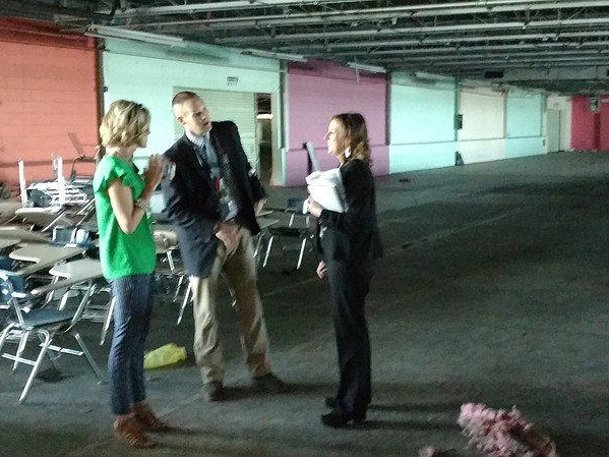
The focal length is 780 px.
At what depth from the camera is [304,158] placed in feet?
60.3

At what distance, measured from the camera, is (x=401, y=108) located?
22.6 m

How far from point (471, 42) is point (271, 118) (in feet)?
15.5

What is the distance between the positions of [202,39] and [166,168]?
36.7 feet

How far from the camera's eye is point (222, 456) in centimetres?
354

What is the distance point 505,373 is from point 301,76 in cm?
1437

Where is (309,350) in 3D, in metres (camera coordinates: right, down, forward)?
(0.03, 0.82, 5.20)

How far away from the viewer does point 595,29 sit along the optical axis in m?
13.3

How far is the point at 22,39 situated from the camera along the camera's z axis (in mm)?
11353

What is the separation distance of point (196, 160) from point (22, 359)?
5.19 ft

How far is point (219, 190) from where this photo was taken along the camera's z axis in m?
4.10

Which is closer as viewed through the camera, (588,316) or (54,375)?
(54,375)

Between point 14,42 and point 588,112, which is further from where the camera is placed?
point 588,112

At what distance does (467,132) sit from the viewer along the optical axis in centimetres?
2735

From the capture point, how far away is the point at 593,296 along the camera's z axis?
6.67m

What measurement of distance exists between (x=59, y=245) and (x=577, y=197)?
1168cm

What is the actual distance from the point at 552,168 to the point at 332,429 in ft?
73.2

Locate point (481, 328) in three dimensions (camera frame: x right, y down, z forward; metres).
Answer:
(1.31, 0.74, 5.72)

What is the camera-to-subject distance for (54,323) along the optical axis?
14.1ft

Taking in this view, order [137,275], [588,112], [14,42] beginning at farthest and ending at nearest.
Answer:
1. [588,112]
2. [14,42]
3. [137,275]

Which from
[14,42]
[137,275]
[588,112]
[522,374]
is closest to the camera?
[137,275]

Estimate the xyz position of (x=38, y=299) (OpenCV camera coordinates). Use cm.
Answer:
(-187, 50, 553)

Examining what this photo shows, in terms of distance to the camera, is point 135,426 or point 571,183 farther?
point 571,183
